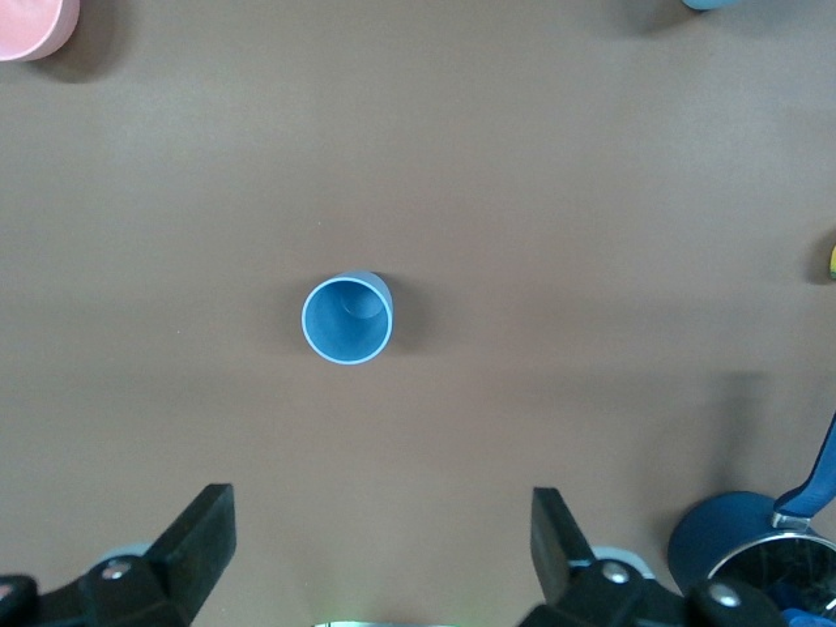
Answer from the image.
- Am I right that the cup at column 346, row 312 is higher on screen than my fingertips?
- Yes.
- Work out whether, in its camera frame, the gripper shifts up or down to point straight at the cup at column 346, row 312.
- Direction: up.
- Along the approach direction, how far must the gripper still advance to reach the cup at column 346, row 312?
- Still 37.5 cm.
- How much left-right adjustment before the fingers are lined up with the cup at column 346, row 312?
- Looks like 6.4 cm left.
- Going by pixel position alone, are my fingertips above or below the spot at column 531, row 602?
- In the camera image, the fingertips are above the spot at column 531, row 602.
